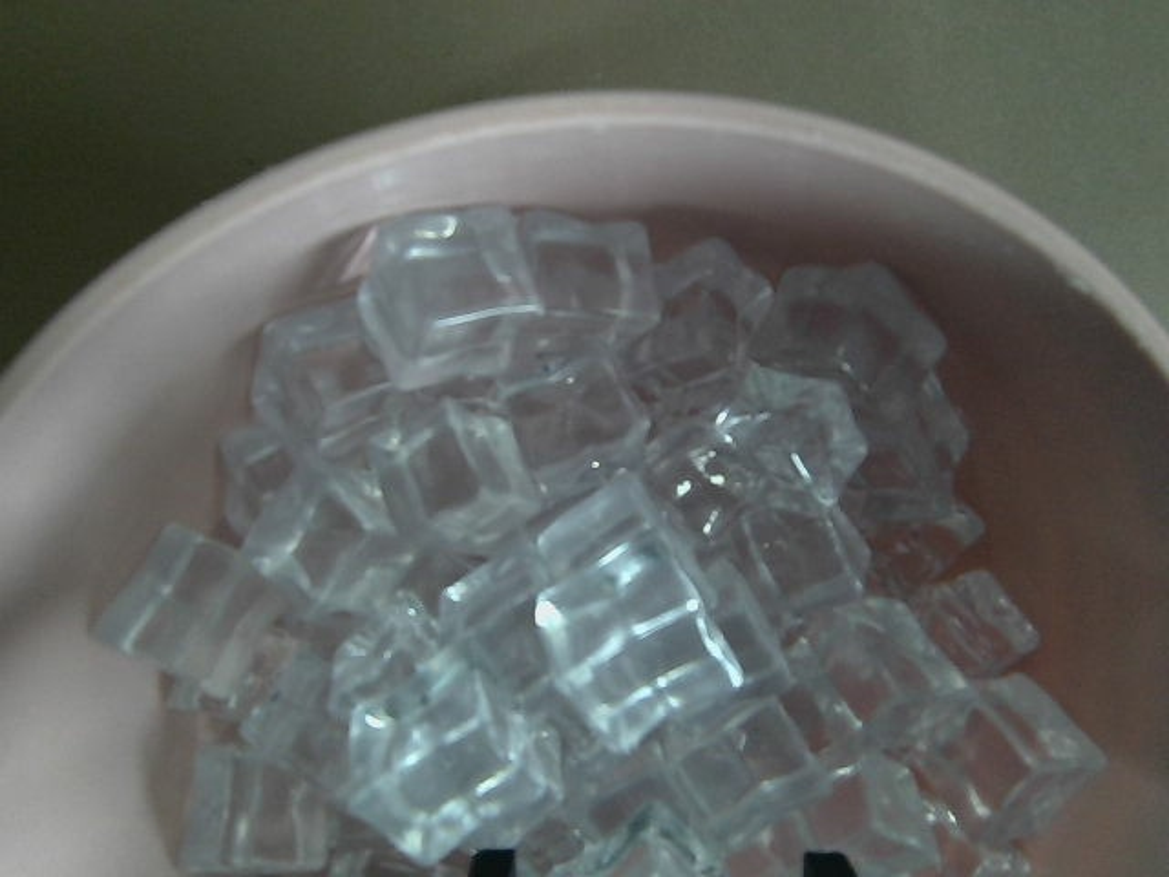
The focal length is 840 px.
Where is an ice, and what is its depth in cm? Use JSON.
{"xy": [448, 296], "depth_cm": 13.2}
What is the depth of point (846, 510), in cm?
16.1
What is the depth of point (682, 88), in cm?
18.9
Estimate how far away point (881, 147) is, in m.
0.10
